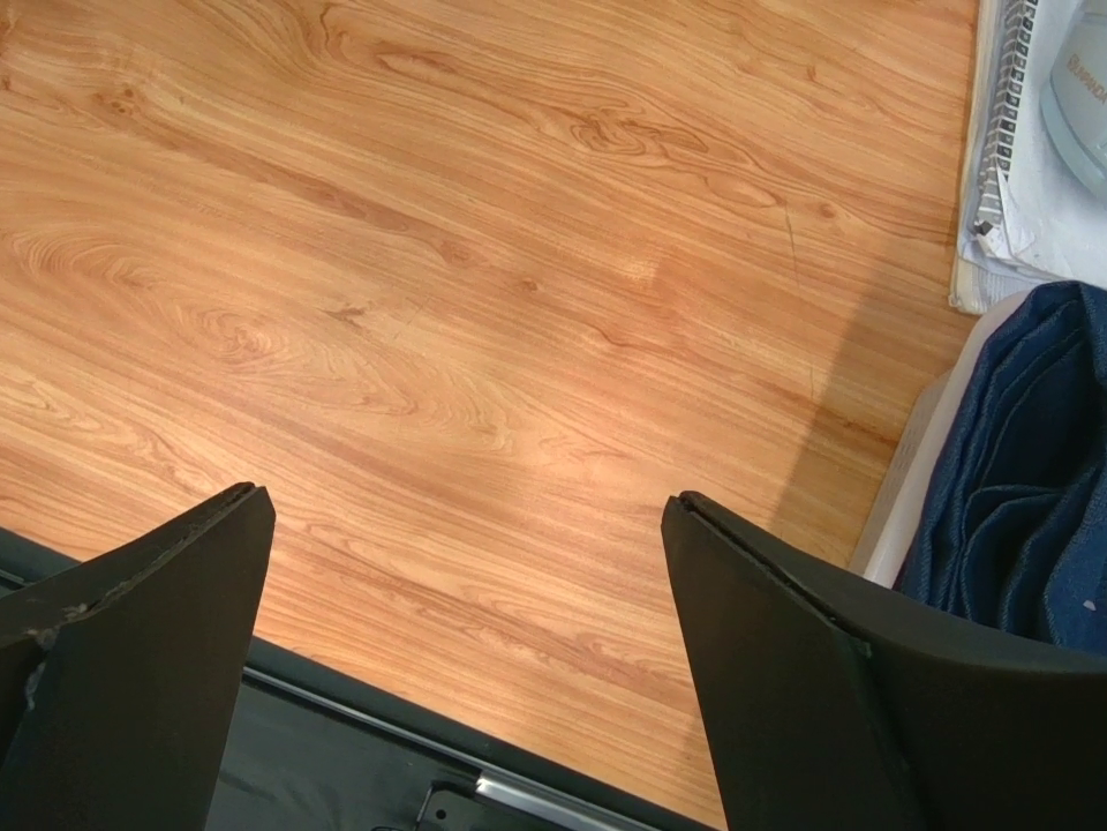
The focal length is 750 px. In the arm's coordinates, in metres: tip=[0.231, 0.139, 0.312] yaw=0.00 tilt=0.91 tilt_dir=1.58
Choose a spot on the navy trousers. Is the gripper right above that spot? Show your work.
Navy trousers: at (1072, 469)
Spot straight below the gripper: (481, 455)
Gap right in the image ≈ 0.254 m
Gap up in the image ≈ -0.005 m
Image right, in the arm's axes = (cos(yaw), sin(yaw)) = (cos(0.00), sin(0.00)) = (1.000, 0.000)
Image up, in the arm's axes = (-sin(yaw), cos(yaw)) = (0.000, 1.000)
Move = gap right * image right + gap up * image up = 0.254 * (1.000, 0.000) + (-0.005) * (0.000, 1.000) = (0.254, -0.005) m
Goal = tip + move = (0.231, 0.139) + (0.254, -0.005) = (0.485, 0.134) m
Length of the move = sqrt(0.254^2 + (-0.005)^2) = 0.254 m
Lined up (within 0.02 m)? 0.254 >= 0.02, so no
